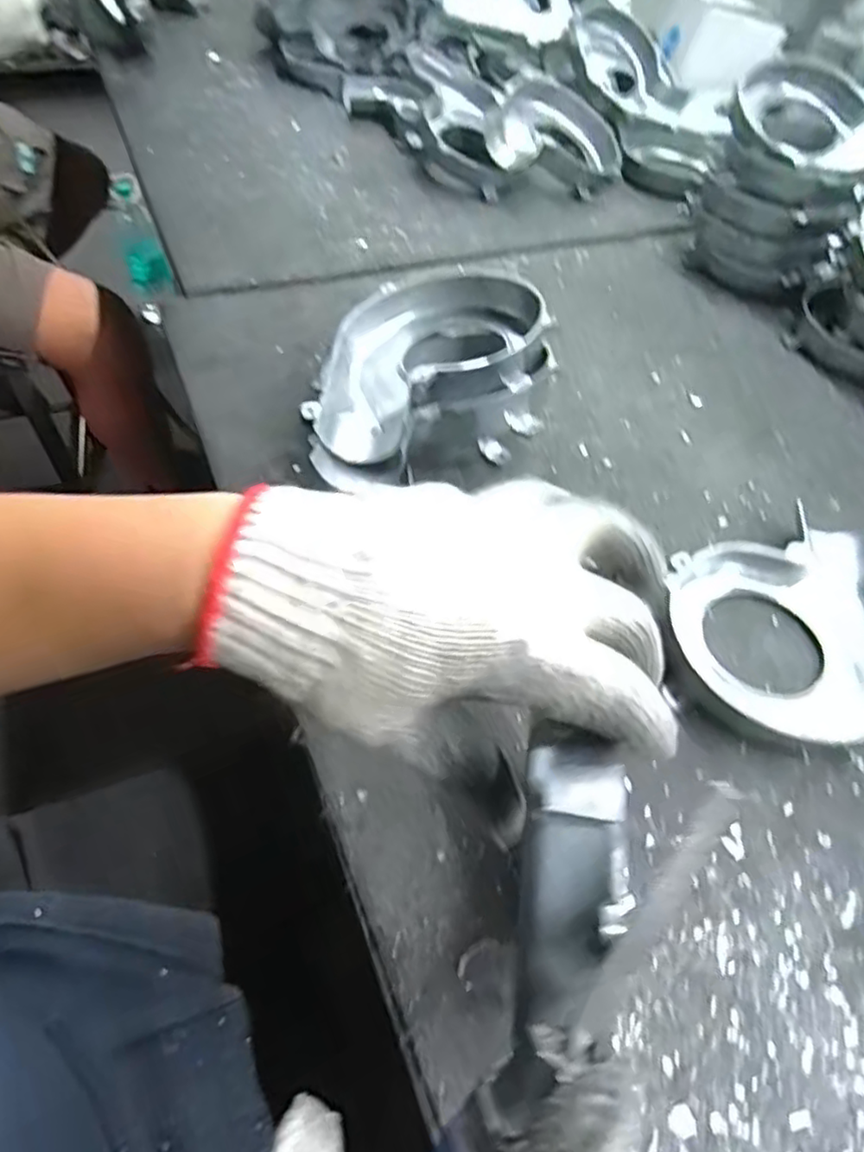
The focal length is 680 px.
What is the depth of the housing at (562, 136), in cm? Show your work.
Endpoints: (497, 106), (620, 177)
Real size ≈ 16.7 cm
Size in the image = √((620 - 497)² + (177 - 106)²) = 142 px
Distance = focal length × real size / size in the image = 680 × 16.7 / 142 = 80.0 cm
